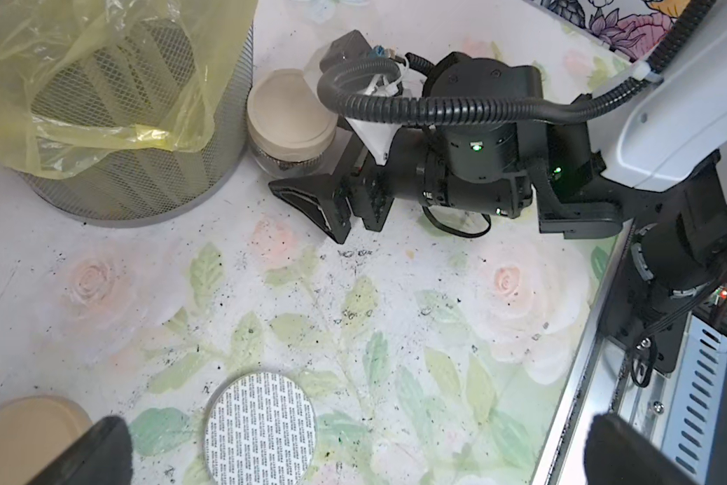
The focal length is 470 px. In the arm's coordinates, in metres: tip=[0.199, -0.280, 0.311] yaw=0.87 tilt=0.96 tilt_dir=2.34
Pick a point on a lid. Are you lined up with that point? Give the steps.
Lid: pixel (17, 439)
Spot straight below the gripper: (309, 446)
Gap right in the picture ≈ -0.198 m
Gap up in the picture ≈ 0.005 m
Picture right, in the arm's axes = (cos(yaw), sin(yaw)) = (cos(0.87), sin(0.87)) = (0.645, 0.764)
Picture up, in the arm's axes = (-sin(yaw), cos(yaw)) = (-0.764, 0.645)
Move = gap right * picture right + gap up * picture up = -0.198 * (0.645, 0.764) + 0.005 * (-0.764, 0.645) = (-0.132, -0.148) m
Goal = tip + move = (0.199, -0.280) + (-0.132, -0.148) = (0.067, -0.428) m
Length of the move = sqrt((-0.132)^2 + (-0.148)^2) = 0.198 m
Lined up (within 0.02 m)? 0.198 >= 0.02, so no
